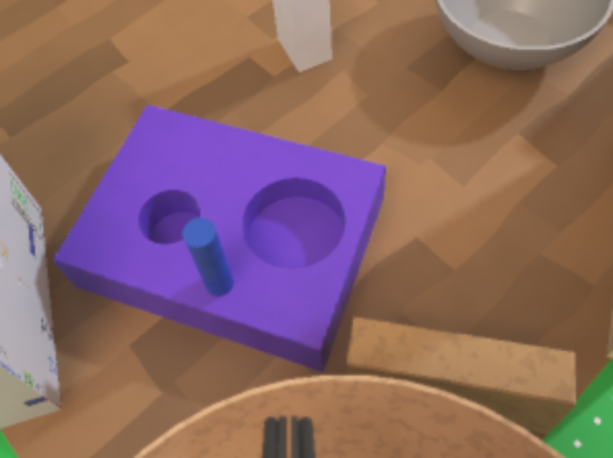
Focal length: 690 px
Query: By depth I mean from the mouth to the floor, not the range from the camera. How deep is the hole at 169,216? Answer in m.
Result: 0.019
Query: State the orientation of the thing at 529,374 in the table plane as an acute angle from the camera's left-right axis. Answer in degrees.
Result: 11
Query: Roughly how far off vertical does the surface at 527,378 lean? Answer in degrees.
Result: 90
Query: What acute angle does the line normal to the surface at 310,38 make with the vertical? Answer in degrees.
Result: 90
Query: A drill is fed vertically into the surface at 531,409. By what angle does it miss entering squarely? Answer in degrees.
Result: 90
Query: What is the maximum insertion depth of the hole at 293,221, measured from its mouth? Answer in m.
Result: 0.016
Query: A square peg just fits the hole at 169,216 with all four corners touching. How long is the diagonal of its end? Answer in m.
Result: 0.026
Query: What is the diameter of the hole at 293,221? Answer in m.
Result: 0.042
